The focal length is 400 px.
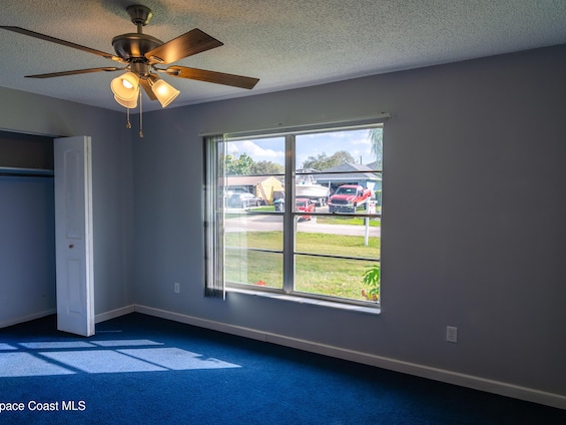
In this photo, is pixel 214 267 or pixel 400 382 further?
pixel 214 267

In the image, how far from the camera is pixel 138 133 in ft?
16.0

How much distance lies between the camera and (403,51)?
286 cm

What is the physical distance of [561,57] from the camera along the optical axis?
2745mm

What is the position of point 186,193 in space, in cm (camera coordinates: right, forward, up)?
(-110, 449, 21)

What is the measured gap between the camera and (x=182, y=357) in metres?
3.59

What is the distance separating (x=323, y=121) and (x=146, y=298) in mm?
3080

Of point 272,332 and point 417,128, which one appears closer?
point 417,128

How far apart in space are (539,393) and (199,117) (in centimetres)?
390

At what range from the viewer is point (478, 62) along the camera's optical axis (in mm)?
3001

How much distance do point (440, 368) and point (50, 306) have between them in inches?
171

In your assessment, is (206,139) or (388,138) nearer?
(388,138)

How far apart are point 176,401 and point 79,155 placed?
265 cm

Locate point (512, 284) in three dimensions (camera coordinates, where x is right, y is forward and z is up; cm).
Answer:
(166, 293, -52)

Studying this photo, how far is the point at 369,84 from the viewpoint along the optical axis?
344 cm

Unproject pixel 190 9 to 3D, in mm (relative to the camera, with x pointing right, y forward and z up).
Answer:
(-508, 2175, 1116)

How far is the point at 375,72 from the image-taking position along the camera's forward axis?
3356 mm

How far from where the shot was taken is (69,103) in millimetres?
4309

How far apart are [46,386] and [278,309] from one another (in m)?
2.04

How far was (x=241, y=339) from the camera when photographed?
406 centimetres

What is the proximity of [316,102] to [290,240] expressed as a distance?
1.34 meters

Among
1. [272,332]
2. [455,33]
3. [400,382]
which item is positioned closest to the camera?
[455,33]

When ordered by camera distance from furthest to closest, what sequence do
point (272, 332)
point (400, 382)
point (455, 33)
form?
point (272, 332), point (400, 382), point (455, 33)
